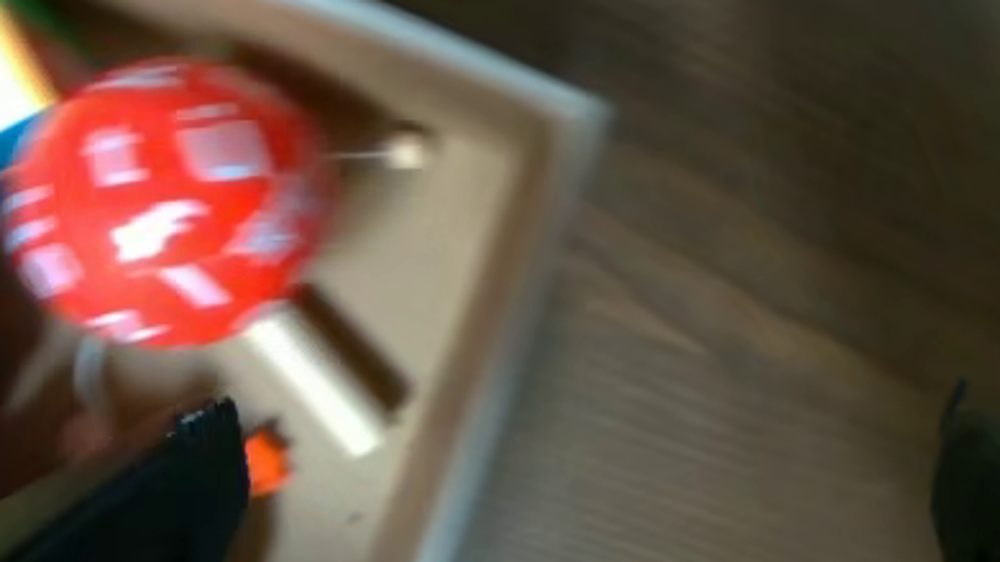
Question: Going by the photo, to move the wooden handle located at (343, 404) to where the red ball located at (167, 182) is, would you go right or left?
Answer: left

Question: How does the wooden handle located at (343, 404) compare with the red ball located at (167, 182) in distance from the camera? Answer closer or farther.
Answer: farther

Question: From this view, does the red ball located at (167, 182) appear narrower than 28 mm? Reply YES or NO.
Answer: NO

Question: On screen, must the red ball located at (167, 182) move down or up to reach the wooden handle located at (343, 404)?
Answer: down

